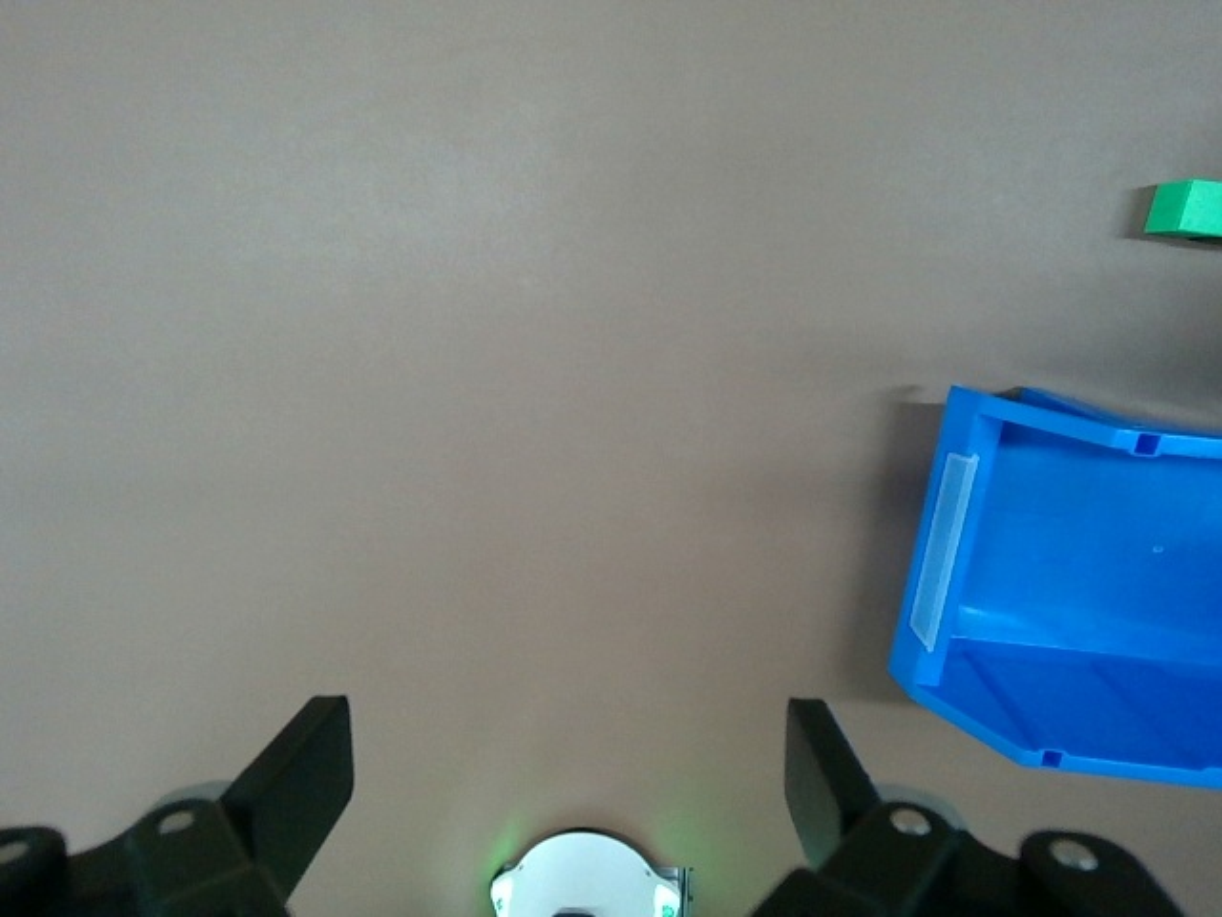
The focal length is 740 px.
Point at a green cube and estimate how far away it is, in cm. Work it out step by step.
Location: (1182, 207)
Endpoints: (1181, 180), (1181, 235)
Apparent size = 235 − 180 = 55 px
Real size ≈ 3.8 cm
Depth = focal length × real size / apparent size = 740 × 3.8 / 55 = 51.1 cm
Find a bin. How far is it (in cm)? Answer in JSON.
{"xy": [1068, 574], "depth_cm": 61.9}
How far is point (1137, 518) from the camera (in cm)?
60.2
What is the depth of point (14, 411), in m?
0.646
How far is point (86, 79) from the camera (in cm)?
56.7
